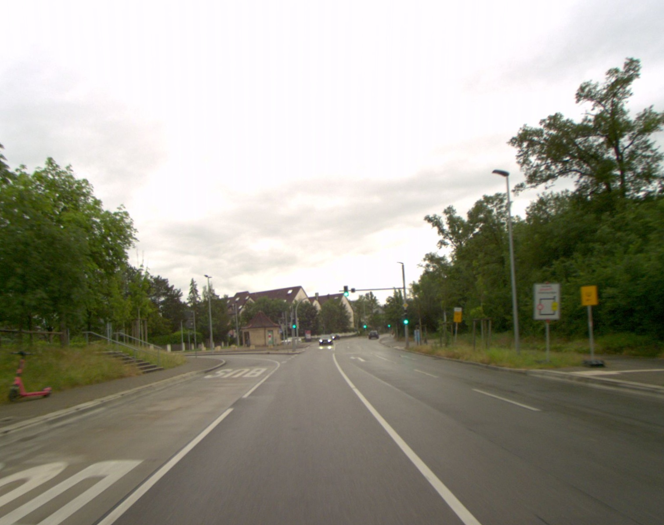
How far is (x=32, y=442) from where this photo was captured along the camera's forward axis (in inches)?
238

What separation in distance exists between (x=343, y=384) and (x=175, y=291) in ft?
236

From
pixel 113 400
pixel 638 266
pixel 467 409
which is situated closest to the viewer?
pixel 467 409

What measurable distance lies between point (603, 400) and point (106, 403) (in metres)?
11.7

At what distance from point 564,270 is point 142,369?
2422 centimetres

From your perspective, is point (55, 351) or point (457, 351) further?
point (457, 351)

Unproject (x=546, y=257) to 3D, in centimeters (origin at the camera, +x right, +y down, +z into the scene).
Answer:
(1666, -6, 3327)

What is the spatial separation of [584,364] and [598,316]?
10804mm

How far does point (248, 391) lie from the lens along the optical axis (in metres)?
11.6

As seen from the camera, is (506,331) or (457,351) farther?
(506,331)

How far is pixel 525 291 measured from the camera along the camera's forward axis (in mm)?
30645

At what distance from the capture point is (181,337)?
6325cm

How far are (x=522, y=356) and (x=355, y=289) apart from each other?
22.5 metres

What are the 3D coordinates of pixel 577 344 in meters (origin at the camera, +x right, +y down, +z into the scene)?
(12.64, 4.37, 21.27)

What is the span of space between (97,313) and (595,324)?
1320 inches

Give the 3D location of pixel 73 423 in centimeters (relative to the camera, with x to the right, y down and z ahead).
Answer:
(-526, 323, 728)

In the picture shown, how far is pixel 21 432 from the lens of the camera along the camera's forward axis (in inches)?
241

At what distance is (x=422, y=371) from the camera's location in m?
16.1

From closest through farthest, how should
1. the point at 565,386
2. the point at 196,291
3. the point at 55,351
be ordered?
the point at 565,386 → the point at 55,351 → the point at 196,291

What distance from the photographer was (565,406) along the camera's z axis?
8346 millimetres

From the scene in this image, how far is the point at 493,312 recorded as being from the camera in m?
35.2

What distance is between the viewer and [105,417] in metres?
7.99

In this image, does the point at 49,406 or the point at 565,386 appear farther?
the point at 565,386
